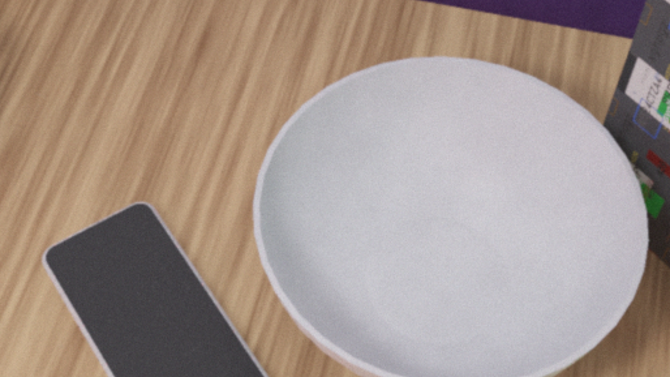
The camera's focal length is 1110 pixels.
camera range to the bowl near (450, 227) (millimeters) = 623
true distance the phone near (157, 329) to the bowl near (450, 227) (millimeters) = 171
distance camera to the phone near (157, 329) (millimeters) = 581
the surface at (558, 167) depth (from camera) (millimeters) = 603
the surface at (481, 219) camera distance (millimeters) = 624
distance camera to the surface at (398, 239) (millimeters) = 618
